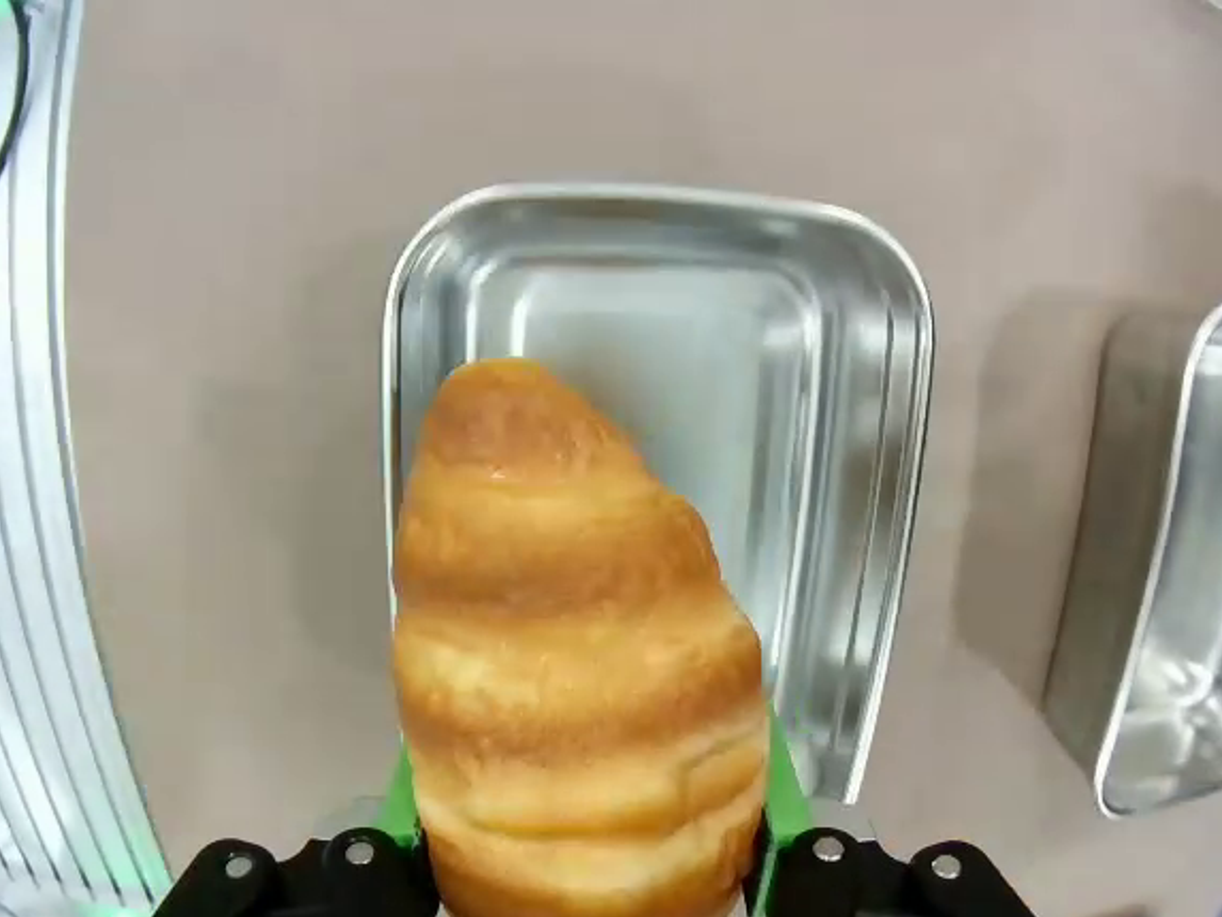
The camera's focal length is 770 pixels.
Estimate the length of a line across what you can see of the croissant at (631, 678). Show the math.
True size ≈ 4.9 cm
Edges: (400, 707), (759, 662)
Size in pixels = √((759 − 400)² + (707 − 662)²) = 362 px
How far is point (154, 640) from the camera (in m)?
0.243
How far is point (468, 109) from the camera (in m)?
0.198
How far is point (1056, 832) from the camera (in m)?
0.290
